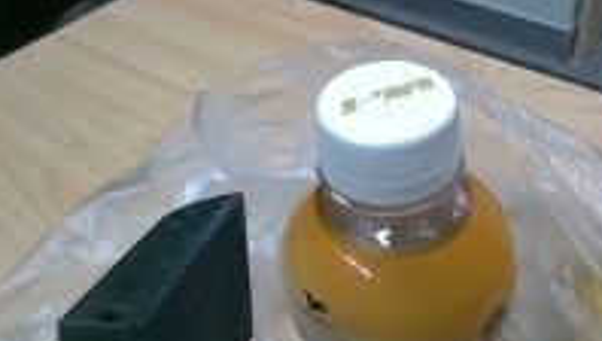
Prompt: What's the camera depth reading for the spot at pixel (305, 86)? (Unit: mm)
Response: around 282mm

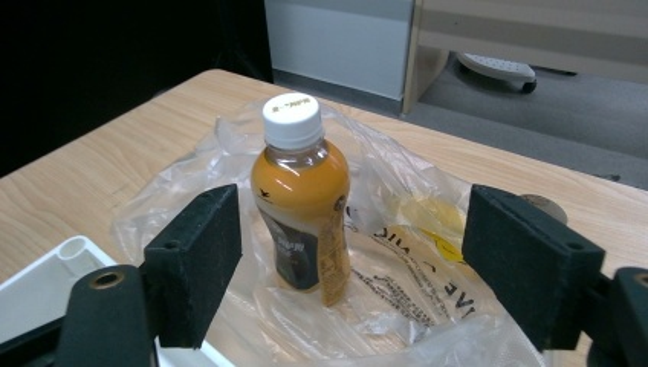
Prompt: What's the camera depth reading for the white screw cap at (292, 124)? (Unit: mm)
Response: around 160mm

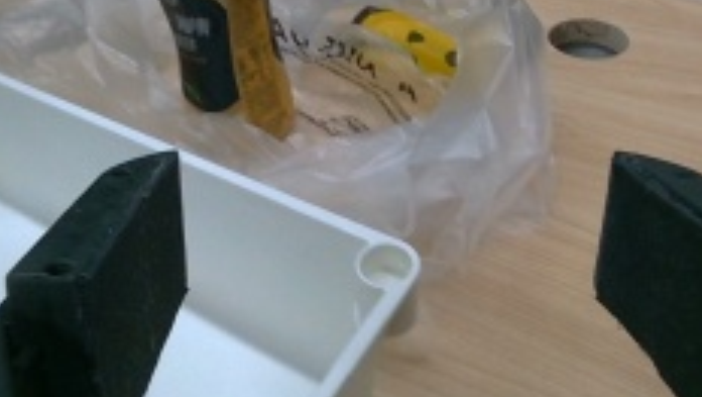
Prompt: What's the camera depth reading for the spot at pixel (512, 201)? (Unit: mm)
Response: around 294mm

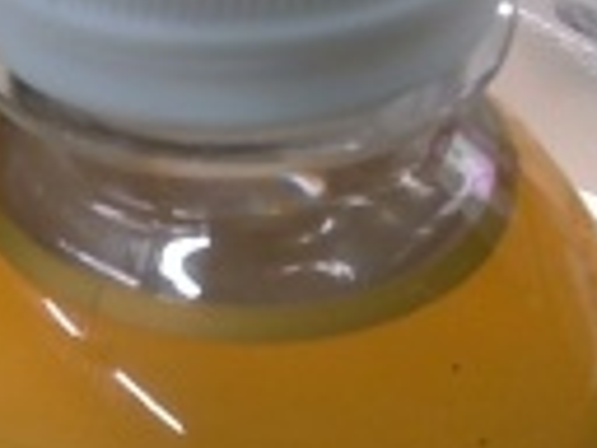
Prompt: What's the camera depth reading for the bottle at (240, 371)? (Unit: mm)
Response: around 64mm

